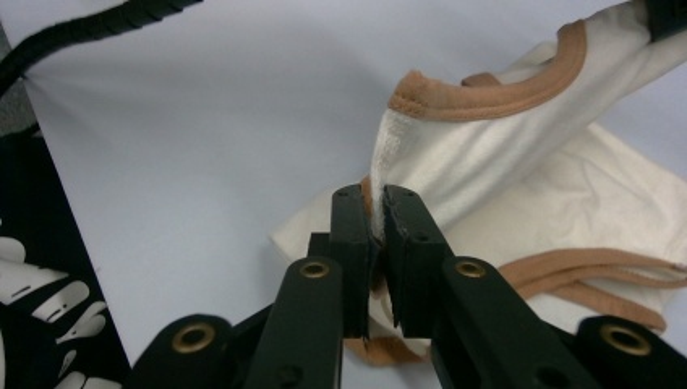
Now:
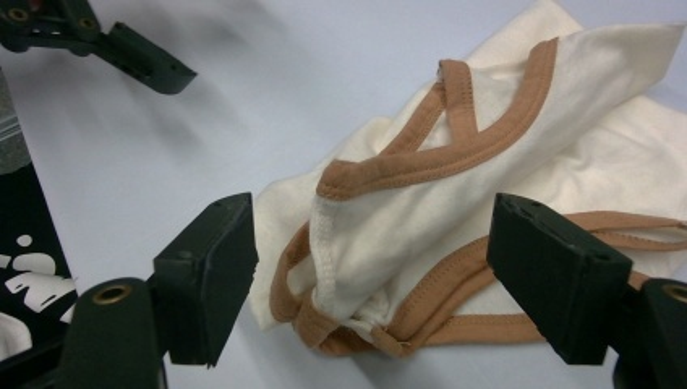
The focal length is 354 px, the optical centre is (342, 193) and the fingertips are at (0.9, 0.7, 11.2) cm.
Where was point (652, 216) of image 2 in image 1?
[649, 256]
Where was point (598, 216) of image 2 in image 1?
[606, 252]
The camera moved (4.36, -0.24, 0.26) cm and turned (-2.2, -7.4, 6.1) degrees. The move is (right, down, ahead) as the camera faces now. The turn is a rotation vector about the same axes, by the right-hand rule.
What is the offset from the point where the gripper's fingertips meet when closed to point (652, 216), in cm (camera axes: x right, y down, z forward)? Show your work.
Match in image 1: (649, 256)
Lens distortion: small
With the camera's turn undone = (649, 256) rotated by (2.2, 7.4, -6.1) degrees = (743, 210)
Parallax in x = 743 - 652 = 91 px
Pixels from centre = 743 - 342 = 401 px
Depth = (focal length · move right - pixels from centre · move ahead) / parallax = (354 · 4.36 - 401 · 0.26) / 91 = (1543.44 - 104.26) / 91 = 1439.18 / 91 = 15.8 cm
Right of the camera ≈ 14.0 cm
Down from the camera ≈ 1.0 cm
Offset = (right, down, depth) - fingertips = (14.0, 1.0, 15.8) - (0.9, 0.7, 11.2) = (13.1, 0.3, 4.6) cm
Between the fingers? no
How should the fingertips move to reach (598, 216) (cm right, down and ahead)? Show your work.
Match in image 1: (606, 252)
Lens distortion: small
With the camera's turn undone = (606, 252) rotated by (2.2, 7.4, -6.1) degrees = (689, 210)
Parallax in x = 689 - 598 = 91 px
Pixels from centre = 689 - 342 = 347 px
Depth = (focal length · move right - pixels from centre · move ahead) / parallax = (354 · 4.36 - 347 · 0.26) / 91 = (1543.44 - 90.22) / 91 = 1453.22 / 91 = 16.0 cm
Right of the camera = (x - centre x) · depth / focal length = (598 - 342) · 16.0 / 354 = 11.6 cm
Down from the camera = (y - centre y) · depth / focal length = (216 - 193) · 16.0 / 354 = 1.0 cm
Offset = (right, down, depth) - fingertips = (11.6, 1.0, 16.0) - (0.9, 0.7, 11.2) = (10.7, 0.3, 4.8) cm
Between the fingers? no
